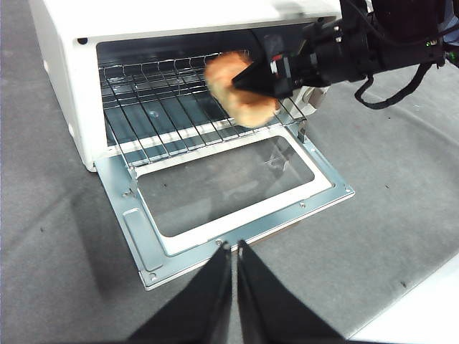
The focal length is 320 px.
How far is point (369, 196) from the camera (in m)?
0.50
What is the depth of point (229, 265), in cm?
10.1
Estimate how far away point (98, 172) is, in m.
0.36
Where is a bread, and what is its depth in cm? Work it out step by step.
Pixel: (236, 92)
Edges: (217, 56), (262, 125)
Size in pixels = √((262 - 217)² + (125 - 56)²) = 82 px
Actual size ≈ 10.7 cm
Depth = focal length · actual size / size in pixels = 320 · 10.7 / 82 = 41.8 cm
